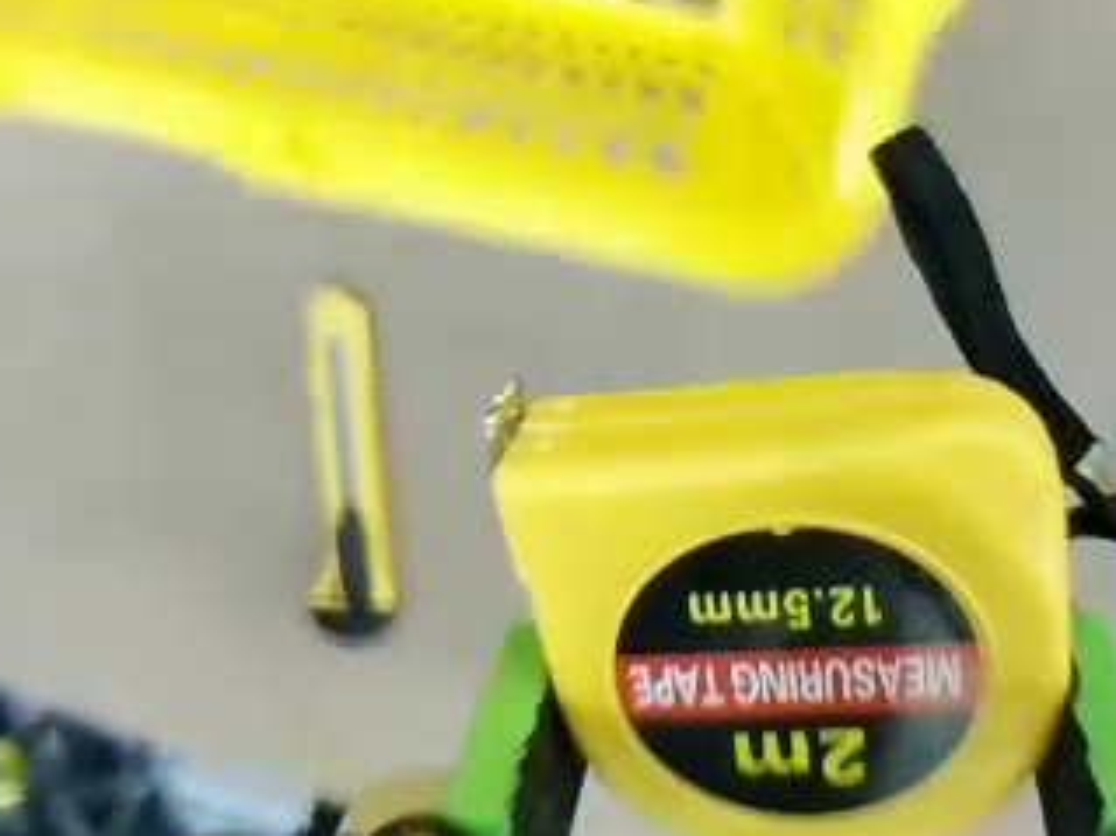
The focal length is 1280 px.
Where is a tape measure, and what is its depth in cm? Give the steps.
Position in the image: (802, 578)
Endpoints: (545, 642), (1065, 601)
Size in pixels = sqrt((1065 - 545)^2 + (642 - 601)^2) = 522 px
Real size: about 5.0 cm
Depth = focal length * real size / size in pixels = 1280 * 5.0 / 522 = 12.3 cm
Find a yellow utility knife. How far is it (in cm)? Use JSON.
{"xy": [351, 596], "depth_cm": 46.9}
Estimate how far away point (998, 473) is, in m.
0.11
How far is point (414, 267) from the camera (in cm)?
44.2
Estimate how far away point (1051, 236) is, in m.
0.45
